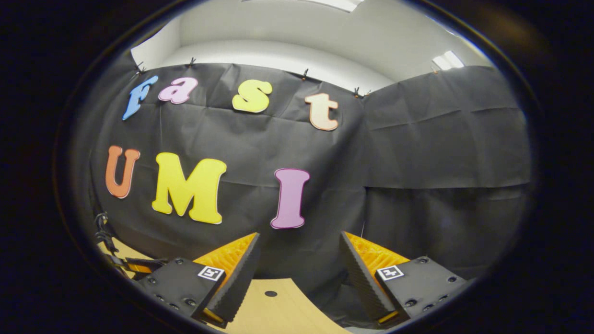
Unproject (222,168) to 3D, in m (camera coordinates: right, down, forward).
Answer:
(-0.335, 0.005, 0.630)

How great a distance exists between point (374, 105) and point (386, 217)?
2.681 ft

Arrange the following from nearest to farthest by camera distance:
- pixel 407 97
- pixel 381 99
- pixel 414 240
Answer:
pixel 414 240 → pixel 407 97 → pixel 381 99

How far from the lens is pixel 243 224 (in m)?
0.629

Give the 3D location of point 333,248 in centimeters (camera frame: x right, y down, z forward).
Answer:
(21.3, 54.8, 76.8)

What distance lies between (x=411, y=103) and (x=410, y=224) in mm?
749

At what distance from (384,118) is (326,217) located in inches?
29.91

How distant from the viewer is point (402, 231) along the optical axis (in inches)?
23.11

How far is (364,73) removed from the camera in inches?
51.78

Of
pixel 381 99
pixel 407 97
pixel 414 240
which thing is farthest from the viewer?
pixel 381 99

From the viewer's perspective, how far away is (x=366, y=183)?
84.5 centimetres

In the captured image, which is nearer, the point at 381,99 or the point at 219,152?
the point at 219,152

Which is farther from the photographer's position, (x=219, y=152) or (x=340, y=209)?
(x=340, y=209)

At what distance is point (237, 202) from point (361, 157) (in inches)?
29.74

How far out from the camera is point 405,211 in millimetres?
609

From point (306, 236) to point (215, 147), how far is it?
0.679 m

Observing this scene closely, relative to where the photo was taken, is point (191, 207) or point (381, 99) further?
point (381, 99)

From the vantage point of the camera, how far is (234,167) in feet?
2.141

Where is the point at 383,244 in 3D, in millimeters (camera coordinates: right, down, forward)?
(483, 492, 657)

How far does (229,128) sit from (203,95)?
0.304 m

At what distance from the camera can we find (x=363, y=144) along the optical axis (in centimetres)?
90.5

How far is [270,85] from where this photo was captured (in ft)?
2.594

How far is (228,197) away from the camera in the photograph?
627 millimetres
